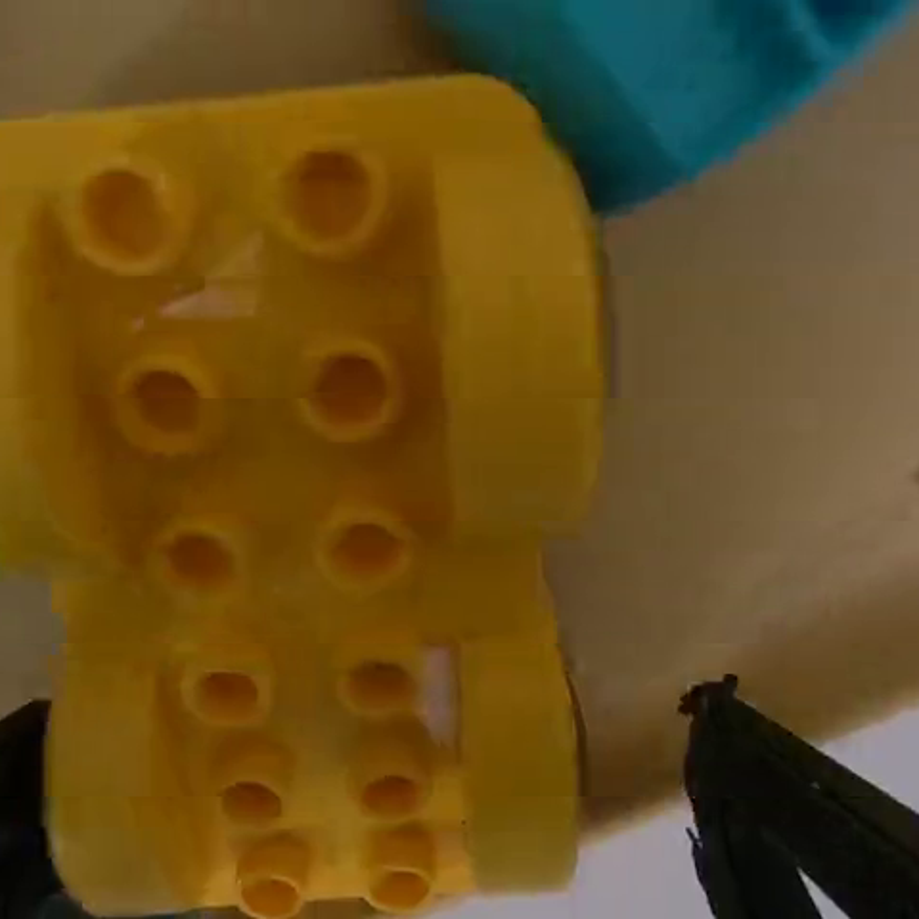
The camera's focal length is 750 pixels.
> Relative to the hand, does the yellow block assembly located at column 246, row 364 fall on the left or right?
Left
